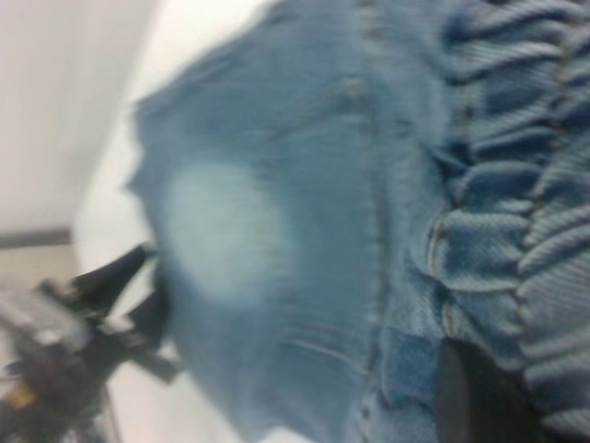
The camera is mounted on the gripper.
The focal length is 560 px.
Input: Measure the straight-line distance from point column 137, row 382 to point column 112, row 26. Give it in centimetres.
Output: 38.0
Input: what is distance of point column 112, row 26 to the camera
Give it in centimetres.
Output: 51.8
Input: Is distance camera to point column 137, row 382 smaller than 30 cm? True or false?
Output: False
